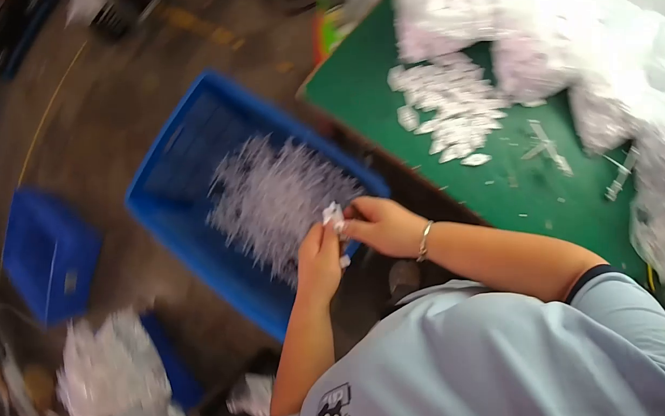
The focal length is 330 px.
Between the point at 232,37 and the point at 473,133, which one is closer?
the point at 473,133

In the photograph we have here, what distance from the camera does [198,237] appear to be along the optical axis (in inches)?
48.70

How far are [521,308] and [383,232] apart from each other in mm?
205

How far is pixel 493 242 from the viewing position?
0.345 metres

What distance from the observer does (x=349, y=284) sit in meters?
1.494

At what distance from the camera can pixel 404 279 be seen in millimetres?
1297

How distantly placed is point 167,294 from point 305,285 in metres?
1.505

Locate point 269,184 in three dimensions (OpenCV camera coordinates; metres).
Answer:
(-0.229, -0.087, 1.196)

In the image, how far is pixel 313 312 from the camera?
43.0 centimetres

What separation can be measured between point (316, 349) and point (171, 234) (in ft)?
2.810

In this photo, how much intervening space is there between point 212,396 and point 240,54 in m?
1.712

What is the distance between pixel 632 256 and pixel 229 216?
60.23 inches

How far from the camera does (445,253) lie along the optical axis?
38.1 centimetres

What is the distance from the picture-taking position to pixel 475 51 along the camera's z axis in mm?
639

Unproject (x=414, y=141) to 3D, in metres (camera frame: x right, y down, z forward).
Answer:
(0.166, -0.140, 0.663)

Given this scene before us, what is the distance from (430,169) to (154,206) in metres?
0.963

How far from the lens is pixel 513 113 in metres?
0.636

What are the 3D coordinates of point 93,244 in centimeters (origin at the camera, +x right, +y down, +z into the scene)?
(-153.9, 19.3, 170.1)

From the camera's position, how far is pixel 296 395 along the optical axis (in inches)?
15.74
